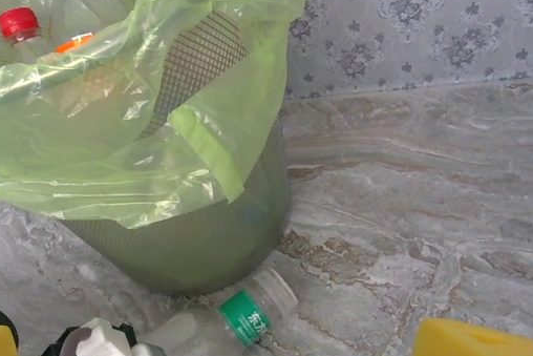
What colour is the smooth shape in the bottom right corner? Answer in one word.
Yellow
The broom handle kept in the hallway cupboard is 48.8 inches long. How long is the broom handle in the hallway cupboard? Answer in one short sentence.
The broom handle is 48.8 inches long.
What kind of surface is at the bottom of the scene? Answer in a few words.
A grey marble-patterned floor
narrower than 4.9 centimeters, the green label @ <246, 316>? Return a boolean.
true
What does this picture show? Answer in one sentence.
A mesh bin lined with a translucent green bag holds some rubbish, and a clear plastic bottle with a green label lies on the floor beside it.
